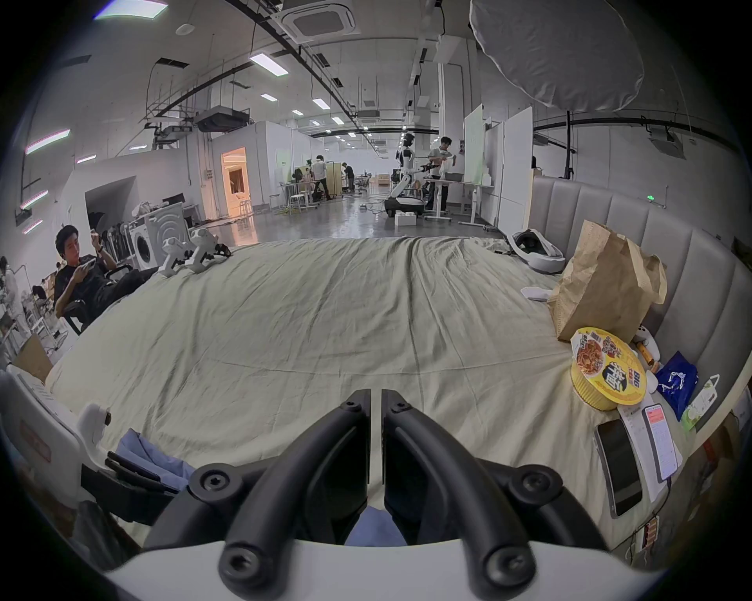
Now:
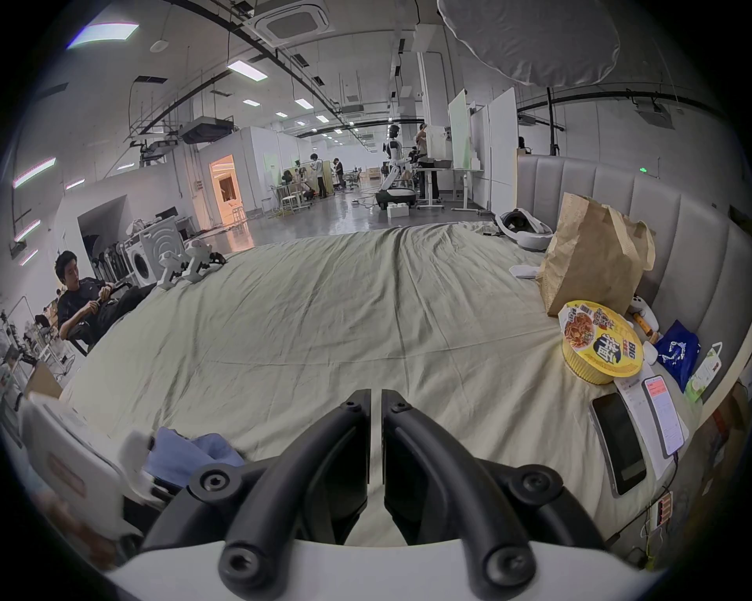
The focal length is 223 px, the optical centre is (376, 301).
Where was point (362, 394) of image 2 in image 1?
on the gripper
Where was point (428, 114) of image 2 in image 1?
[443, 125]
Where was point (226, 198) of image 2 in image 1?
[234, 190]
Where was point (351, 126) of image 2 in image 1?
[365, 130]
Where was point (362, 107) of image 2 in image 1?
[378, 112]
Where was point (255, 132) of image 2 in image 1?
[270, 127]
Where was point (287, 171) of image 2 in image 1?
[297, 170]
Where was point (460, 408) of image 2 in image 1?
[474, 429]
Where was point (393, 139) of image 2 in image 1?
[407, 147]
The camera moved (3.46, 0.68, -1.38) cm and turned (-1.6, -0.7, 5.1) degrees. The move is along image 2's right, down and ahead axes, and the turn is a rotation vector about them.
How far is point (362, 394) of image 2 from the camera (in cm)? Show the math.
In image 1: it moves with the camera, so can't triangulate
Estimated depth ≈ 9.9 cm
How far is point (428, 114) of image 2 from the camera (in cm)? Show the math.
In image 1: (443, 125)
Lens distortion: too large to triangulate
Estimated depth ≈ 406.4 cm
